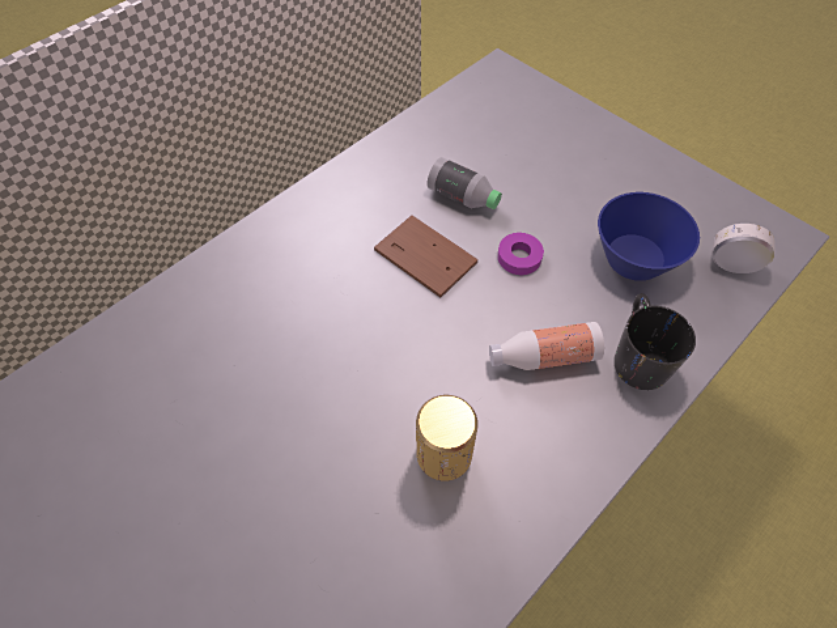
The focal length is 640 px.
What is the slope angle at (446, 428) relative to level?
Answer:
0 degrees
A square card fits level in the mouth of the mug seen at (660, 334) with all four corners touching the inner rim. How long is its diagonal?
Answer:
8.7 cm
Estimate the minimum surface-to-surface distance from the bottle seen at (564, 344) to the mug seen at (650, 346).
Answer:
2.0 cm
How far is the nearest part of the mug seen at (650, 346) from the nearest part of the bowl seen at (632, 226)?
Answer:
4.1 cm
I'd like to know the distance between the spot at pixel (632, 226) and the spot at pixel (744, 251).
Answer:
17.0 cm
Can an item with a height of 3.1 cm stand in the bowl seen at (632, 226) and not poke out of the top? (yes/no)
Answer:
yes
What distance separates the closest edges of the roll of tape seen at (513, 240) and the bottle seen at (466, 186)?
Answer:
5.6 cm
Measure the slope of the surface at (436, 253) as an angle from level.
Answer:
0 degrees
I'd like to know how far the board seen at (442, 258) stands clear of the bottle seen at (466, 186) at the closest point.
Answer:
6.0 cm
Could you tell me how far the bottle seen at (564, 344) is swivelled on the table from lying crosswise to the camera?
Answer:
9 degrees
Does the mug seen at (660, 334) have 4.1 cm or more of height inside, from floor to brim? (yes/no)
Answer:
yes
